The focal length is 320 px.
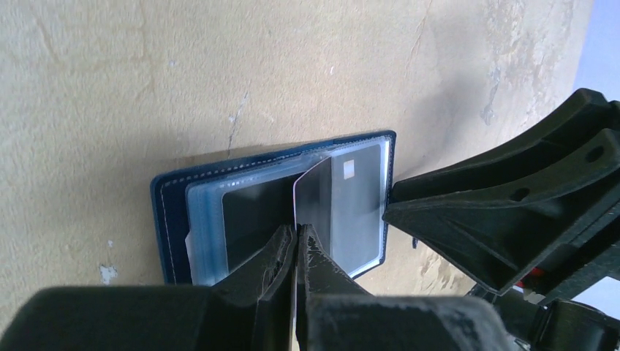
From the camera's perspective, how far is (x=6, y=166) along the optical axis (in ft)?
0.307

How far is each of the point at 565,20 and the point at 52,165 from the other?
1.845ft

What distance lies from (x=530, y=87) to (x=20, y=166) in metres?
0.476

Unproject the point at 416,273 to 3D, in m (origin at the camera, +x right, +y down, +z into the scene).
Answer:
(0.098, 0.092, 0.301)

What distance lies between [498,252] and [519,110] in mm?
287

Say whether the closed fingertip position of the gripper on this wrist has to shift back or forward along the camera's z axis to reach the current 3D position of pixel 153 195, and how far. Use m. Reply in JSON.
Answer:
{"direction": "back", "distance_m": 0.028}

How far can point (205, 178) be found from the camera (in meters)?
0.132

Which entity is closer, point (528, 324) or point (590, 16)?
point (528, 324)

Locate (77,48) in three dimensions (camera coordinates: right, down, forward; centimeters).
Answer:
(-7.5, -4.1, 9.7)

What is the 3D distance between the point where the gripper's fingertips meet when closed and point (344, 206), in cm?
5.6

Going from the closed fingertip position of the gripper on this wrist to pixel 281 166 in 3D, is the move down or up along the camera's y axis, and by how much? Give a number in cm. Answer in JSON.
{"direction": "up", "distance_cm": 3.1}

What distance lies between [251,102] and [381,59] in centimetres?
9.4

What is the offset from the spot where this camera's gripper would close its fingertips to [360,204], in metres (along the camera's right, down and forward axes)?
(0.037, -0.008, 0.057)

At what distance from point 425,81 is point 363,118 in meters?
0.071

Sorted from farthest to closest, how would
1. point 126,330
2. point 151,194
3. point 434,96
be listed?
point 434,96 > point 151,194 > point 126,330

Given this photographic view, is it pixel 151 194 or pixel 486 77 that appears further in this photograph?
pixel 486 77

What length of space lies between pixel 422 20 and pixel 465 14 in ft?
0.200

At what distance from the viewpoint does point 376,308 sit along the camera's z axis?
0.104 ft

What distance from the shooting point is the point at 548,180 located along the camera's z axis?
142 millimetres

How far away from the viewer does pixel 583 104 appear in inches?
5.95

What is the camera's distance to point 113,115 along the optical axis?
0.355 ft

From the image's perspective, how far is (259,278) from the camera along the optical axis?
0.267ft

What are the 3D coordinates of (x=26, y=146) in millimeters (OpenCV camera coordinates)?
(-88, -10, 95)

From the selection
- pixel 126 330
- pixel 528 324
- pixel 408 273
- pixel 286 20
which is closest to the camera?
pixel 126 330

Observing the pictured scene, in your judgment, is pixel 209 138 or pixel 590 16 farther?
pixel 590 16

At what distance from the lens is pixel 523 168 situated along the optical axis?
177 mm

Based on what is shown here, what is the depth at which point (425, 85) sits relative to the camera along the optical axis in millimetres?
231
